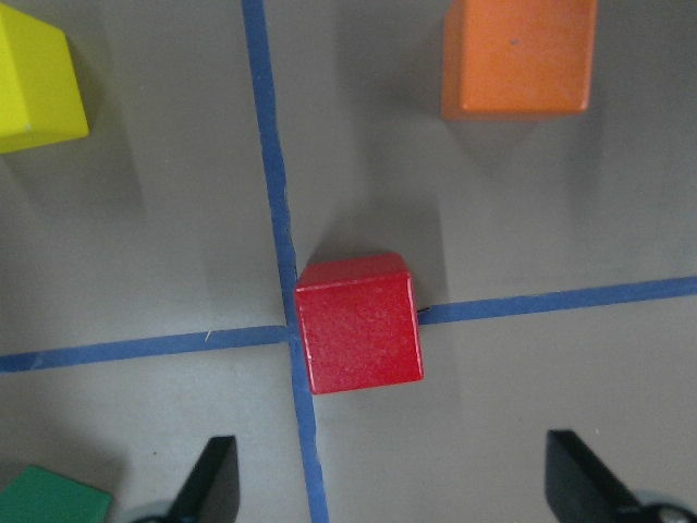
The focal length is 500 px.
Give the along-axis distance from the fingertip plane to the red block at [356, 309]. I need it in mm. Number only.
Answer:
51
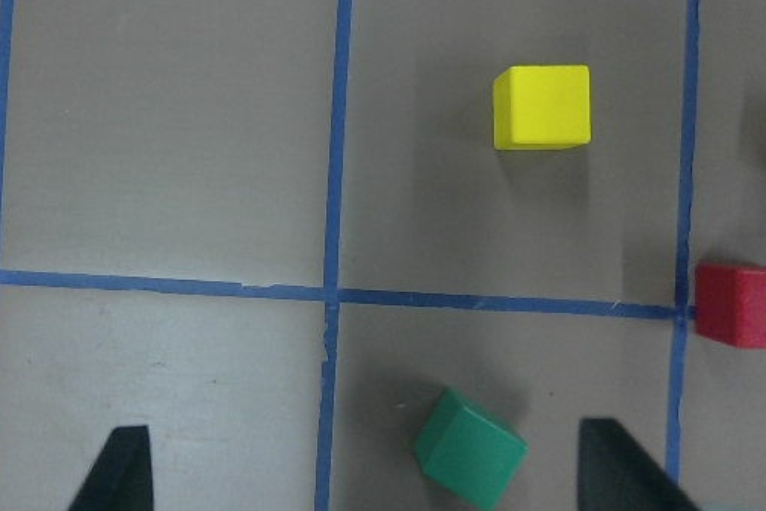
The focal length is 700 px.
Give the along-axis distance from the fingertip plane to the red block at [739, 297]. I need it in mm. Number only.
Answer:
273
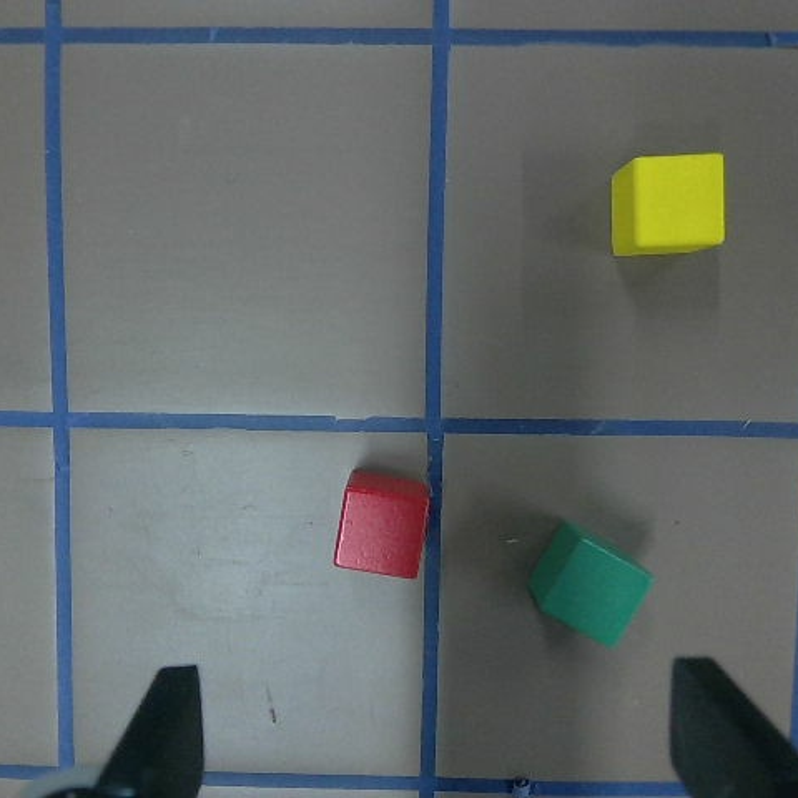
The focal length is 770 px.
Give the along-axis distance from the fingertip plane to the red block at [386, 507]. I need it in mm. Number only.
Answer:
279
